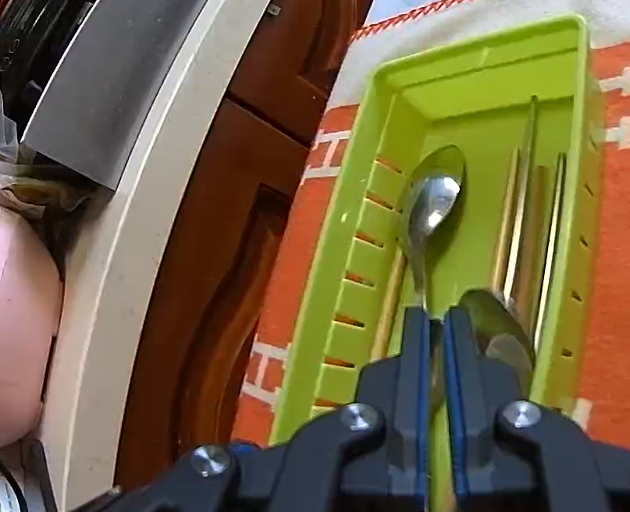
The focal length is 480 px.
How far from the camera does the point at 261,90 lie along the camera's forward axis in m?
0.398

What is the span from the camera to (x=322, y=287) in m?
0.217

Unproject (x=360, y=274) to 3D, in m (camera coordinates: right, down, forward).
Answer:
(0.022, 0.009, 0.228)

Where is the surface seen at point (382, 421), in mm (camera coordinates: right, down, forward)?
(11, 30, 82)

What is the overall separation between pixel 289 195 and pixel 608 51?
0.297m

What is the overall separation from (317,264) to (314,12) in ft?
1.039

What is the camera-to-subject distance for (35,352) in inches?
14.62

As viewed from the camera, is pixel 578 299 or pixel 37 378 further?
pixel 37 378

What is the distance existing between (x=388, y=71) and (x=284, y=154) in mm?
198

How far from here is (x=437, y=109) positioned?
0.242 m

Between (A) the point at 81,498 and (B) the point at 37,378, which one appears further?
(B) the point at 37,378

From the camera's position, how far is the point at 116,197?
35.3cm

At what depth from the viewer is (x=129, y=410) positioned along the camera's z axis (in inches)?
13.14

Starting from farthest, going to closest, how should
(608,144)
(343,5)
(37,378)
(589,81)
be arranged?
1. (343,5)
2. (37,378)
3. (608,144)
4. (589,81)

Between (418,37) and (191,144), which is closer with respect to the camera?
(418,37)

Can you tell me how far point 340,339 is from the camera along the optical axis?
0.727ft

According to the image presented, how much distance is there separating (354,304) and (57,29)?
1.411 feet

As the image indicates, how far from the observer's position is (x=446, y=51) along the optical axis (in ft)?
0.657

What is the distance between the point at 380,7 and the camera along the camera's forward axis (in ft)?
1.149

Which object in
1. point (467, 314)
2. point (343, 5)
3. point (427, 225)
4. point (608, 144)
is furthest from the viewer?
point (343, 5)

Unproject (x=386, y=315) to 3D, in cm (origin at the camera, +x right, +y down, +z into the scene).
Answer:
(3.4, 2.9, 23.0)

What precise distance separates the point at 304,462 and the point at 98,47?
1.220ft

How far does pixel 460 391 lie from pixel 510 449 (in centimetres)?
1.7
